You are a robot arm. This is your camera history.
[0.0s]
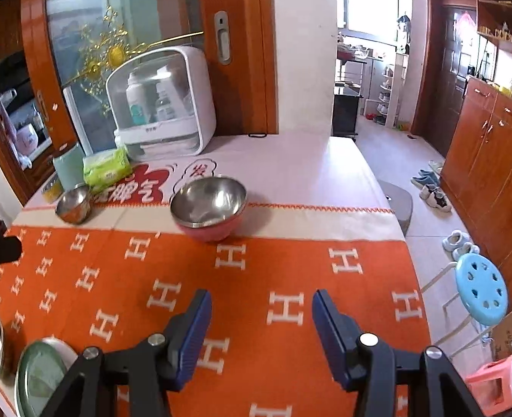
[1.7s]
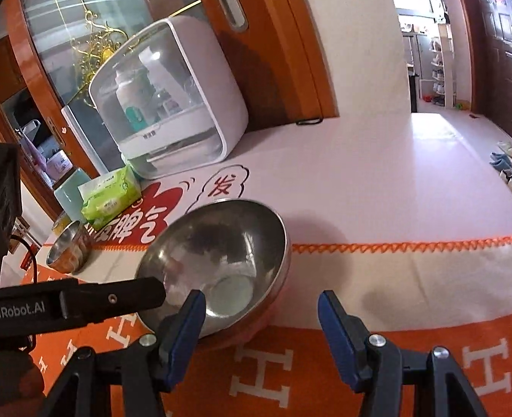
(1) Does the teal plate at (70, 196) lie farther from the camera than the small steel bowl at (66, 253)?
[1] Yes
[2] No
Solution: 1
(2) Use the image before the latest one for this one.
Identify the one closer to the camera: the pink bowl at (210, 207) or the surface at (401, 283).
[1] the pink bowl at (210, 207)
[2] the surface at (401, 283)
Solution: 2
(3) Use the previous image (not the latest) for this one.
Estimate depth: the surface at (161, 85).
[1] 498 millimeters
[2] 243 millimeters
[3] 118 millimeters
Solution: 1
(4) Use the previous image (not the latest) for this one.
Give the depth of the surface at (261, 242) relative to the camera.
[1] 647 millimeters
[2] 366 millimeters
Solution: 2
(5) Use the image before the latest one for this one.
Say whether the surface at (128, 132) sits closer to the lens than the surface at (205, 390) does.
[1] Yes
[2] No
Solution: 2
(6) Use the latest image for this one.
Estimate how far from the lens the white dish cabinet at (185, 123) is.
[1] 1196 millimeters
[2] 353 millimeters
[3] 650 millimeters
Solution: 2
